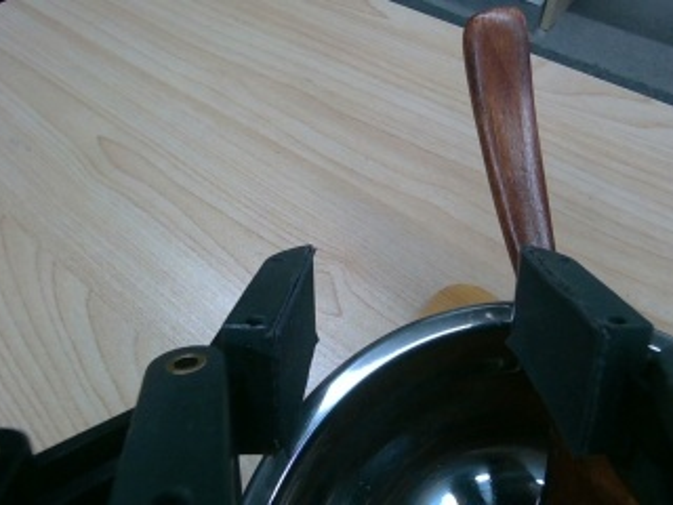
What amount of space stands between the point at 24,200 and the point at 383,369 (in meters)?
0.19

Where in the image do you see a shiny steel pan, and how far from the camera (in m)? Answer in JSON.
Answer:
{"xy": [406, 421], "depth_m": 0.098}

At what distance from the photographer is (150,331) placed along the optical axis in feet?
0.57

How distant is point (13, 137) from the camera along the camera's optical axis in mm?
240

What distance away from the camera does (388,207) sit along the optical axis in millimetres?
195

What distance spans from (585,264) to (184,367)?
0.16 meters

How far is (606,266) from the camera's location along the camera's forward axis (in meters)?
0.17

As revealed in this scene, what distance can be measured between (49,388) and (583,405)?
0.17 meters

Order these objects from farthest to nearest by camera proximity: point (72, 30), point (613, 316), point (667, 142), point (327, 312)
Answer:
point (72, 30) → point (667, 142) → point (327, 312) → point (613, 316)

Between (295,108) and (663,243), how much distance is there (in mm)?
179

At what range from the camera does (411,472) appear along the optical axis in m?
0.10

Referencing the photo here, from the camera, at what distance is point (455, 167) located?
0.671 feet

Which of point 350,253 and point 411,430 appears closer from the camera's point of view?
point 411,430

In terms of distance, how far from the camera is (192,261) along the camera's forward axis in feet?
0.62

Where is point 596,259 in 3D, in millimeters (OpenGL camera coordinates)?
(103, -3, -172)

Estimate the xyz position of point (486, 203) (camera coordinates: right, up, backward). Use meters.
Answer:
(0.065, 0.021, -0.192)

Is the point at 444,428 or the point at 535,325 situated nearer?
the point at 535,325

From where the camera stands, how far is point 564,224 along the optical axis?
182 millimetres
